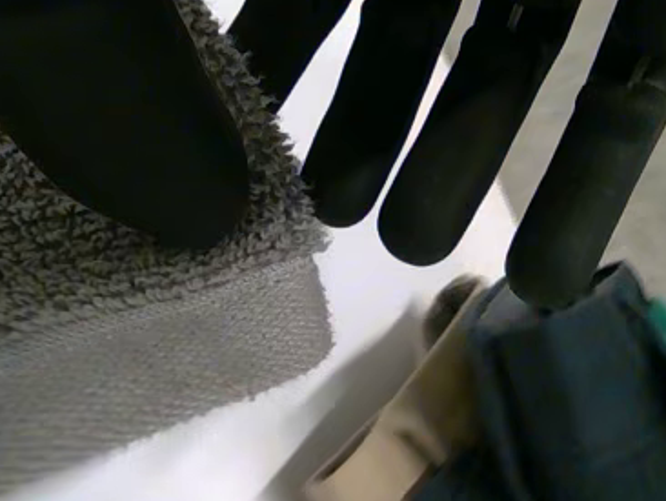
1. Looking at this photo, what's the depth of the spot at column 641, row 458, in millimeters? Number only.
171
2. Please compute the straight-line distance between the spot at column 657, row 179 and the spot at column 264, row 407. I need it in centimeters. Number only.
43.0
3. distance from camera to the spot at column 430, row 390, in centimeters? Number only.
22.8
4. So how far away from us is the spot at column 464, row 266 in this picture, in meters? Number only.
0.454
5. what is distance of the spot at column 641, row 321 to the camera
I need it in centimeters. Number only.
17.3
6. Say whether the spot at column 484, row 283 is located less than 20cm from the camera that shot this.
no
